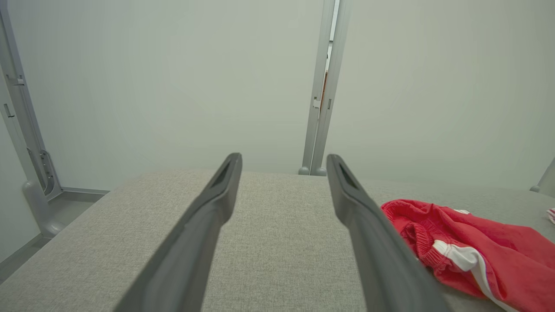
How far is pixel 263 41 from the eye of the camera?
0.65 metres

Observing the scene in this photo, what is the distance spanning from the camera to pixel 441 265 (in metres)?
0.22

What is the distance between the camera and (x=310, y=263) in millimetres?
264

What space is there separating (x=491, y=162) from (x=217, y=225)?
1.12 meters

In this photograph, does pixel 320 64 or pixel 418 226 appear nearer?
pixel 418 226

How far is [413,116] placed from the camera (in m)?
0.73

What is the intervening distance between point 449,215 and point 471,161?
2.382ft

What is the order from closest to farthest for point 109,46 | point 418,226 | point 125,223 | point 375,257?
point 375,257
point 418,226
point 125,223
point 109,46

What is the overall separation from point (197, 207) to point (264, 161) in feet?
2.37

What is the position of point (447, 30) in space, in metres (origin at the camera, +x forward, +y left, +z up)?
(0.631, -0.528, 0.367)

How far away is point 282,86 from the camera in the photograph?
27.46 inches

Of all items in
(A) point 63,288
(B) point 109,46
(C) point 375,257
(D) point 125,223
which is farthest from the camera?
(B) point 109,46

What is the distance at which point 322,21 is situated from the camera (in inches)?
24.73

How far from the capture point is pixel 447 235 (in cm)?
25.6

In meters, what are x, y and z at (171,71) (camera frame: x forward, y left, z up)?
(0.677, 0.341, 0.251)

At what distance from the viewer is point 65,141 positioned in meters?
0.76

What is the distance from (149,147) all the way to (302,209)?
666mm

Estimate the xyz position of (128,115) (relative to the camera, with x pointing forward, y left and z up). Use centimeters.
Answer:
(72.8, 51.8, 11.7)

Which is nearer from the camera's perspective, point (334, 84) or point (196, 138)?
point (334, 84)

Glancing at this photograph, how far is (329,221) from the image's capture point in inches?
13.28

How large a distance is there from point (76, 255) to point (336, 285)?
0.33 meters

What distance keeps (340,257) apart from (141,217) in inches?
11.79

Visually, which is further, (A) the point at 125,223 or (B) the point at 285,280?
(A) the point at 125,223
